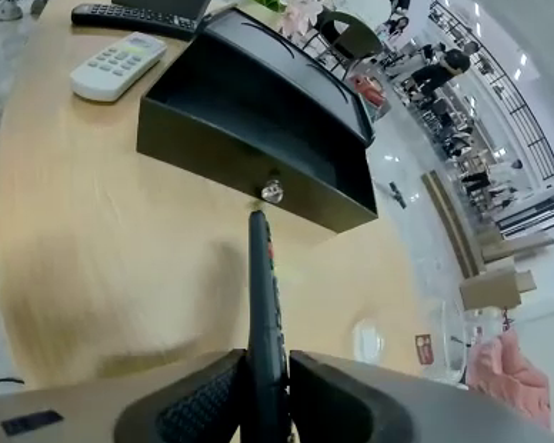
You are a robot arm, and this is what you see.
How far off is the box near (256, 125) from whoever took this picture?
It's 24.7 centimetres away.
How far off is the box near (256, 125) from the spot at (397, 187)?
Around 201.7 centimetres.
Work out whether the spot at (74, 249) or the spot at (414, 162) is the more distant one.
It's the spot at (414, 162).
